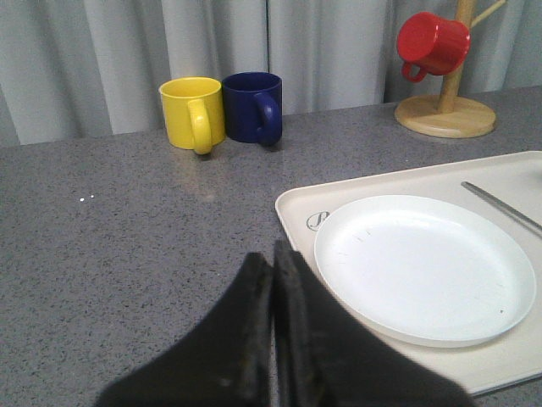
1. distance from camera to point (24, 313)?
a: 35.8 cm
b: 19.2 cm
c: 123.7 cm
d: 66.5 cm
a
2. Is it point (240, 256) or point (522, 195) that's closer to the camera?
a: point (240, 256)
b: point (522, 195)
a
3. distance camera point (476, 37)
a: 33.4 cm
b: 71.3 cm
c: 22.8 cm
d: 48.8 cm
b
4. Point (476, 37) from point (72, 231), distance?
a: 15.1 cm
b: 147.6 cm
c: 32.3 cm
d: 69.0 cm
d
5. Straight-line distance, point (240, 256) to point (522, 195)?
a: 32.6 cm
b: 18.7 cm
a
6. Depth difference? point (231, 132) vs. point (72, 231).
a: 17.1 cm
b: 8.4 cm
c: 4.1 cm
a
